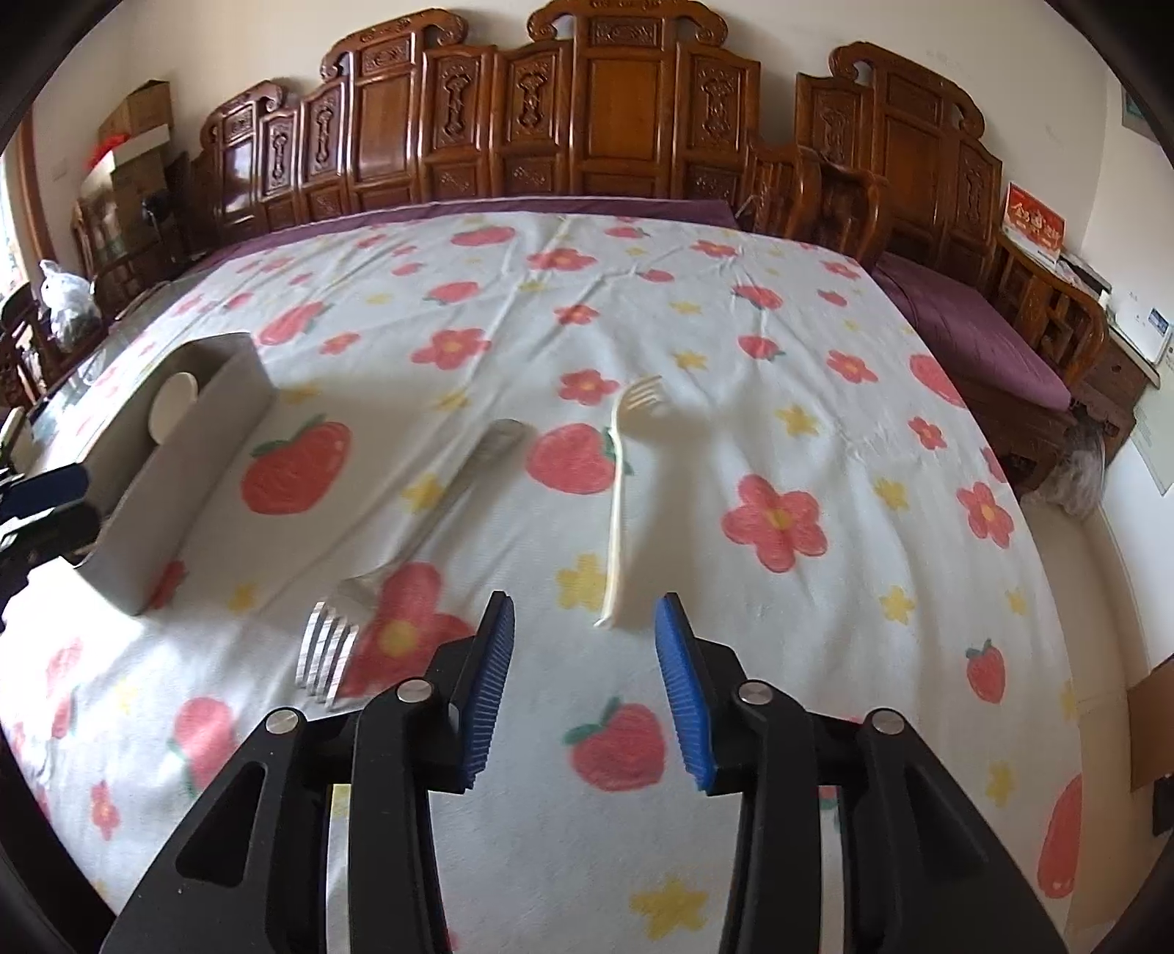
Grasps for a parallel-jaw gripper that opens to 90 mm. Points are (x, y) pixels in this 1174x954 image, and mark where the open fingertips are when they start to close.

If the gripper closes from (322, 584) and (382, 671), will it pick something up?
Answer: Yes

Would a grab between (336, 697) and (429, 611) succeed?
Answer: No

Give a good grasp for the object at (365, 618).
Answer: [[307, 667], [388, 578]]

